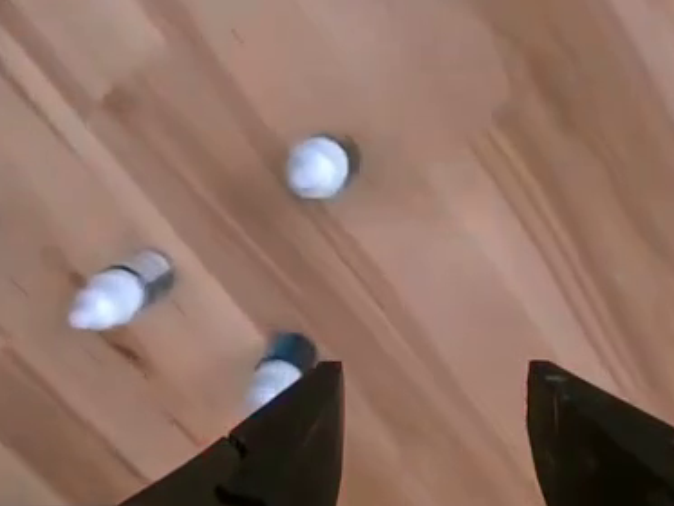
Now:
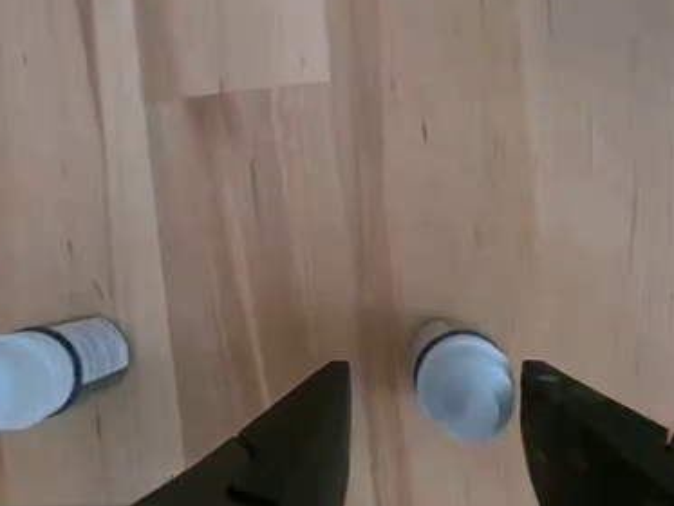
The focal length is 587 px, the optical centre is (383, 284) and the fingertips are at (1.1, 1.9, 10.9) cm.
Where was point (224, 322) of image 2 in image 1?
[204, 213]
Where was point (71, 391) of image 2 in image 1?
[144, 290]
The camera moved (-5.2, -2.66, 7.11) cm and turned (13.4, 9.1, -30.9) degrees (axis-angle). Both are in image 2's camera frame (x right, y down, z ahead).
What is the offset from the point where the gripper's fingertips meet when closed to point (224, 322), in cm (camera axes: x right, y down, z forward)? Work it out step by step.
Same point in image 1: (204, 213)
Lens distortion: small
With the camera's turn undone = (204, 213) rotated by (-13.4, -9.1, 30.9) degrees = (134, 234)
Parallax in x = 134 − 224 = -90 px
Pixels from centre = 134 − 383 = -249 px
Depth = (focal length × move right − pixels from centre × move ahead) ÷ parallax = (587 × (-5.2) − (-249) × 7.11) ÷ (-90) = (-3052.4 − (-1770.39)) ÷ (-90) = -1282.01 ÷ (-90) = 14.2 cm
Right of the camera = (x − centre x) × depth ÷ focal length = (224 − 383) × 14.2 ÷ 587 = -3.8 cm
Down from the camera = (y − centre y) × depth ÷ focal length = (322 − 284) × 14.2 ÷ 587 = 0.9 cm
From the fingertips = (right, down, depth) − fingertips = (-3.8, 0.9, 14.2) − (1.1, 1.9, 10.9) = (-4.9, -1.0, 3.3) cm
Is that point where the fingertips would close? no
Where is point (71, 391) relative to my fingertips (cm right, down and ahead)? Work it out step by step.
Same point in image 1: (144, 290)
Lens distortion: small
With the camera's turn undone = (144, 290) rotated by (-13.4, -9.1, 30.9) degrees = (27, 267)
Parallax in y = 267 − 391 = -124 px
Pixels from centre = 267 − 284 = -17 px
Depth = (focal length × move down − pixels from centre × move ahead) ÷ parallax = (587 × (-2.66) − (-17) × 7.11) ÷ (-124) = (-1561.42 − (-120.87)) ÷ (-124) = -1440.55 ÷ (-124) = 11.6 cm
Right of the camera = (x − centre x) × depth ÷ focal length = (71 − 383) × 11.6 ÷ 587 = -6.2 cm
Down from the camera = (y − centre y) × depth ÷ focal length = (391 − 284) × 11.6 ÷ 587 = 2.1 cm
From the fingertips = (right, down, depth) − fingertips = (-6.2, 2.1, 11.6) − (1.1, 1.9, 10.9) = (-7.3, 0.2, 0.7) cm
Is that point where the fingertips would close? no
